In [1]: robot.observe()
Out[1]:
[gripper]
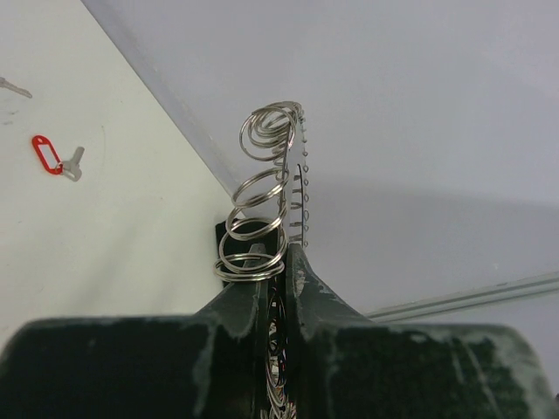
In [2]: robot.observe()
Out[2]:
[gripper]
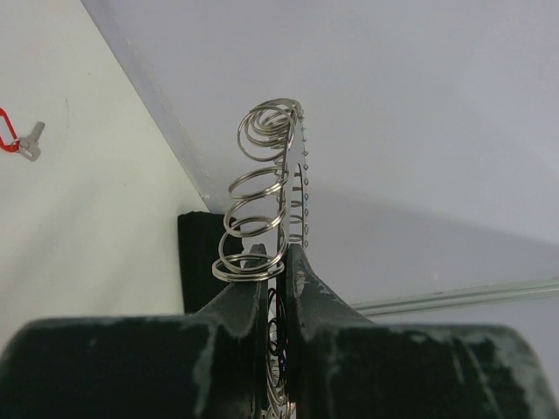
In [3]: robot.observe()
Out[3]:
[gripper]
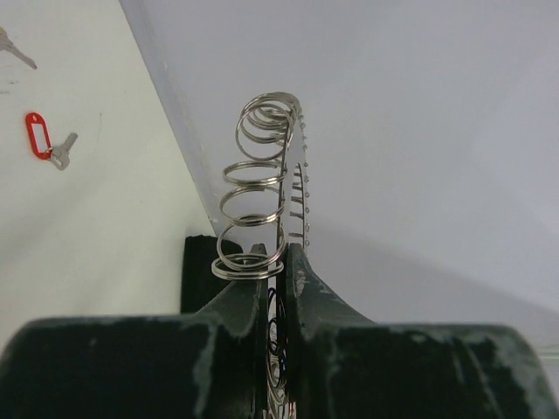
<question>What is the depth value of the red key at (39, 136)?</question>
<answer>About 35.4 centimetres from the camera.</answer>
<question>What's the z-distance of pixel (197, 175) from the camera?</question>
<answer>About 66.3 centimetres.</answer>
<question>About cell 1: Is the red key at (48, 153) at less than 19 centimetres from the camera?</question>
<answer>no</answer>
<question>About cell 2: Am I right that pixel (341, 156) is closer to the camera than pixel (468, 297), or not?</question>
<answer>yes</answer>
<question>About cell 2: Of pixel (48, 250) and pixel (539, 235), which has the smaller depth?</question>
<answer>The nearer one is pixel (48, 250).</answer>
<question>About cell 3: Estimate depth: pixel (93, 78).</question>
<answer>Estimated at 43.6 centimetres.</answer>
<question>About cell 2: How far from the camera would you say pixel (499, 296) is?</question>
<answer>I'd estimate 82.8 centimetres.</answer>
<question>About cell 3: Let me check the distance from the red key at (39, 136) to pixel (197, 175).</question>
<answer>My estimate is 32.2 centimetres.</answer>
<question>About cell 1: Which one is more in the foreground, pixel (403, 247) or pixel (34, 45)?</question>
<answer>Pixel (34, 45), by the look of it.</answer>
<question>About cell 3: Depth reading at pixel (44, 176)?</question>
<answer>35.5 centimetres.</answer>
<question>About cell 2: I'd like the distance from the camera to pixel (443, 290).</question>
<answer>Depth: 85.9 centimetres.</answer>
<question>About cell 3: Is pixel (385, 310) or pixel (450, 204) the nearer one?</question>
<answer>That would be pixel (450, 204).</answer>
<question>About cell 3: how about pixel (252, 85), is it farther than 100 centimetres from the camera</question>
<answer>no</answer>
